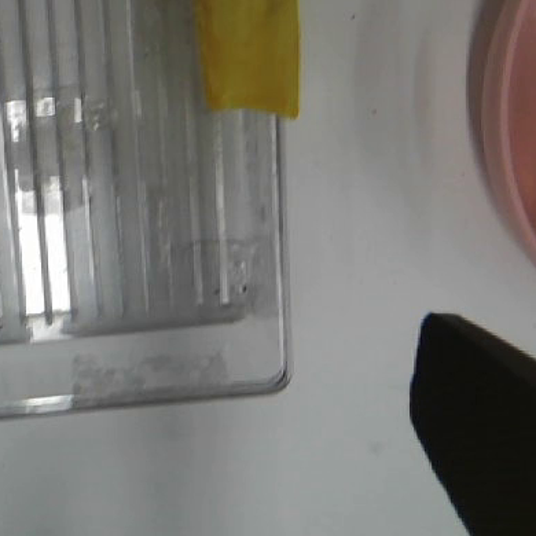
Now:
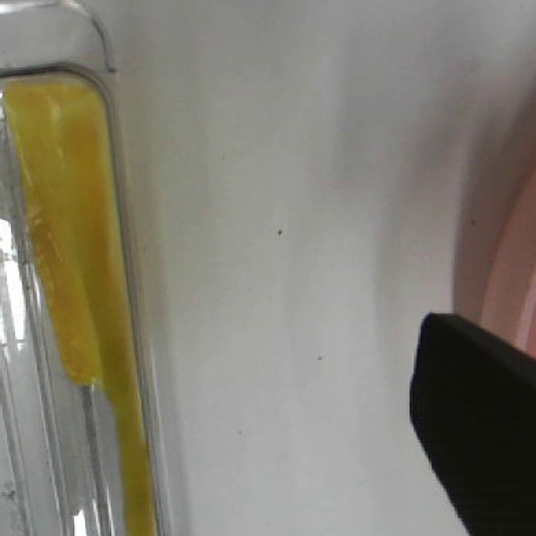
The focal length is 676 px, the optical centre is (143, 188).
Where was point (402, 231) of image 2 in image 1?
[434, 22]
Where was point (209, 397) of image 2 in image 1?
[299, 134]
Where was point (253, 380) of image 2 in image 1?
[329, 123]
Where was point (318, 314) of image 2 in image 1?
[375, 78]
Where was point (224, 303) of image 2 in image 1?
[313, 66]
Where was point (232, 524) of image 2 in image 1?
[309, 230]
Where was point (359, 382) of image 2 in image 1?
[401, 130]
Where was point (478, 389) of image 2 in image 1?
on the gripper
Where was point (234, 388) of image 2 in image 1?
[316, 128]
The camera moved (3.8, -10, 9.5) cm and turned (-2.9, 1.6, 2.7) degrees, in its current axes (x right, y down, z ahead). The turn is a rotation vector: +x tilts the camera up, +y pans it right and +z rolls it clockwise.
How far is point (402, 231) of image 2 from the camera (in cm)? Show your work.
Match in image 1: (434, 22)
Lens distortion: small
Without the rotation = (434, 22) rotated by (2.9, -1.6, -2.7) degrees = (407, -26)
Shift in y = -26 - 231 = -257 px
Pixels from centre = -26 - 188 = -214 px
Depth = (focal length · move down - pixels from centre · move ahead) / shift = (676 · (-10) - (-214) · 9.5) / (-257) = (-6760 - (-2033)) / (-257) = -4727 / (-257) = 18.4 cm
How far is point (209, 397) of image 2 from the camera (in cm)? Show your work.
Match in image 1: (299, 134)
Lens distortion: small
Without the rotation = (299, 134) rotated by (2.9, -1.6, -2.7) degrees = (277, 93)
Shift in y = 93 - 397 = -304 px
Pixels from centre = 93 - 188 = -95 px
Depth = (focal length · move down - pixels from centre · move ahead) / shift = (676 · (-10) - (-95) · 9.5) / (-304) = (-6760 - (-902.5)) / (-304) = -5857.5 / (-304) = 19.3 cm
